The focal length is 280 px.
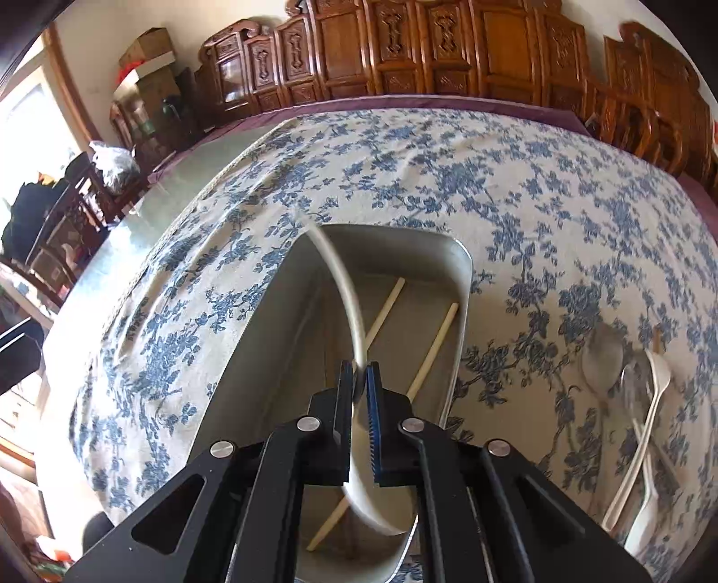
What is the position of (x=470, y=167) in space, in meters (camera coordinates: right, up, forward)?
(0.144, 0.172, 0.300)

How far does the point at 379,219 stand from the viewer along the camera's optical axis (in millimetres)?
269

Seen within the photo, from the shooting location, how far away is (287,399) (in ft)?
0.60

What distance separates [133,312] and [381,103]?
1.03 meters

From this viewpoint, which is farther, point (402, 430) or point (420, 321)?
point (420, 321)

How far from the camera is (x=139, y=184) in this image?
1150mm

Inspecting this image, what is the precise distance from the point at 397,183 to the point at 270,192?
0.18 metres

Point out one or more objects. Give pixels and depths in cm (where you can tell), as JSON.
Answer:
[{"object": "long white ceramic spoon", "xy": [346, 292]}, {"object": "metal tray", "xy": [462, 314]}, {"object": "blue floral tablecloth", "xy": [539, 189], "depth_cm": 25.8}]

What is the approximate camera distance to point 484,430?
0.14m

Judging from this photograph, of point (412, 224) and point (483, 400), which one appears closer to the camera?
point (483, 400)

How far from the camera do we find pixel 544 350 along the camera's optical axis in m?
0.16

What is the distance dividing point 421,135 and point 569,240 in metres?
0.29

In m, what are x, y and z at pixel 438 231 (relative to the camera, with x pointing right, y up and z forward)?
(0.076, 0.067, 0.246)

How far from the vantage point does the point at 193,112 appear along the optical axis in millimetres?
1214

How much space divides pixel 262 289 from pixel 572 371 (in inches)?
10.55

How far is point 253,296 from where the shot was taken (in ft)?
0.80

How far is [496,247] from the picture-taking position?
0.22 metres

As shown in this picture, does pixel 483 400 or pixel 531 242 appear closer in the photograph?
pixel 483 400
